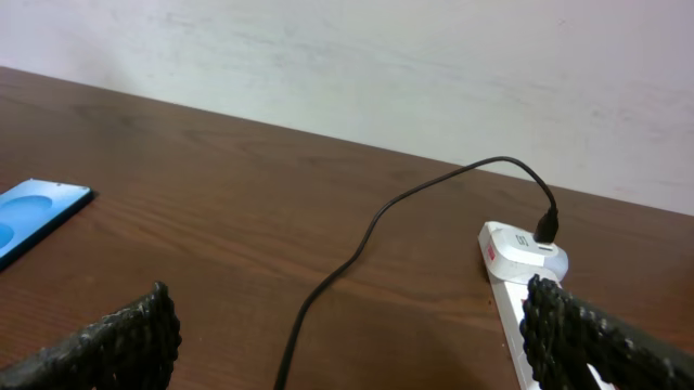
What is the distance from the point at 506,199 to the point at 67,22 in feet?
2.611

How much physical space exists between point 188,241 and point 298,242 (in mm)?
111

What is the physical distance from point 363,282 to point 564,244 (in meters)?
0.287

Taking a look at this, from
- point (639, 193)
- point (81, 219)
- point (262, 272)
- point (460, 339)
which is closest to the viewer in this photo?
point (460, 339)

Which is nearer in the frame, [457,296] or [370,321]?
[370,321]

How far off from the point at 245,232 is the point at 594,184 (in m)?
0.576

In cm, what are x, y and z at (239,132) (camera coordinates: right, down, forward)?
(-17.6, -10.2, 59.1)

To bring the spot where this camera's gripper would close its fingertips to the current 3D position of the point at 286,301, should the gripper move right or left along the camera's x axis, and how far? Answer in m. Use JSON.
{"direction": "left", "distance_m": 0.049}

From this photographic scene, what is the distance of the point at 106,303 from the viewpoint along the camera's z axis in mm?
278

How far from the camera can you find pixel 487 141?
59.0cm

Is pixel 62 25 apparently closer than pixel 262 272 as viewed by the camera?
No

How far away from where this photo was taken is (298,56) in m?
0.573

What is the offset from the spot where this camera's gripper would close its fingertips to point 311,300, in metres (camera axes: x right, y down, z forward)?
(-0.028, 0.060, 0.215)

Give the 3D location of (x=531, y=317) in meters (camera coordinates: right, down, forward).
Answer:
(0.047, 0.031, 0.088)

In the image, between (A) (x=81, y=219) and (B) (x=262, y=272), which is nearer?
(B) (x=262, y=272)

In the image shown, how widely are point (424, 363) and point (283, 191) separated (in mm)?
268

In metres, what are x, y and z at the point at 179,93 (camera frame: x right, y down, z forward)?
(-0.300, -0.182, 0.639)

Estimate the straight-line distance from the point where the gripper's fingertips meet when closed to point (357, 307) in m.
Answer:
0.228

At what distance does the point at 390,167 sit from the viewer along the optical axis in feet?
1.852

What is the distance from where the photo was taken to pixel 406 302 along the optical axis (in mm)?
325

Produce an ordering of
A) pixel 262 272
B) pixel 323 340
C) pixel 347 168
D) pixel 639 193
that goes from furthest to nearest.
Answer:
pixel 639 193
pixel 347 168
pixel 262 272
pixel 323 340

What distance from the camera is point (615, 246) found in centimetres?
46.4

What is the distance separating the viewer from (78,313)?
267mm

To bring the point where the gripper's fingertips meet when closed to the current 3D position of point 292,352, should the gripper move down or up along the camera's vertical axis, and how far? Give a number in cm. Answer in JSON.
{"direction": "down", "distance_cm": 8.6}

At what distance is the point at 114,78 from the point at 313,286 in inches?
23.30

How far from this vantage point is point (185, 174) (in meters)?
0.456

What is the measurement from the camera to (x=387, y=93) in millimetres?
579
